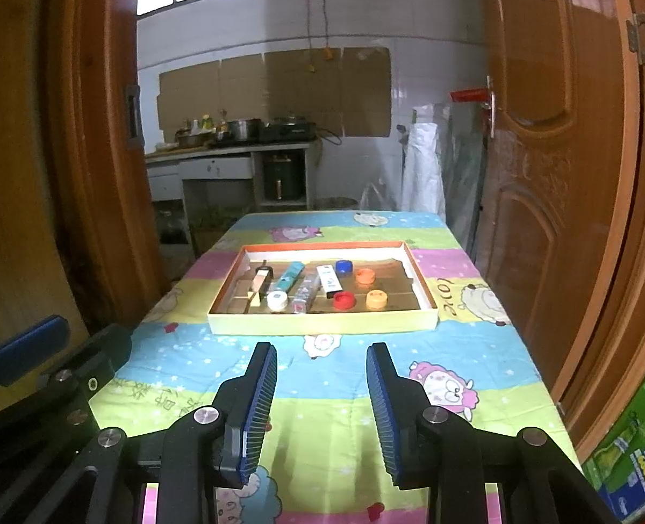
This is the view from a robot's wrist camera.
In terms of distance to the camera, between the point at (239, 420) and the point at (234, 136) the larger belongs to the point at (234, 136).
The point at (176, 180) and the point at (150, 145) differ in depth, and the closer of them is the point at (176, 180).
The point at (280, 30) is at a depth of 1.96 meters.
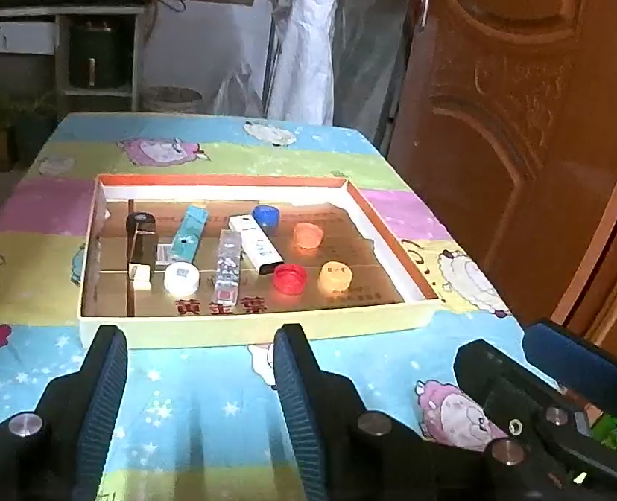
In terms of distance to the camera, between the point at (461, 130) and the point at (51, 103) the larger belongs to the point at (51, 103).
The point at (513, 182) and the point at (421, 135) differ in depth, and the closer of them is the point at (513, 182).
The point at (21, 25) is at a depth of 1.33 meters.
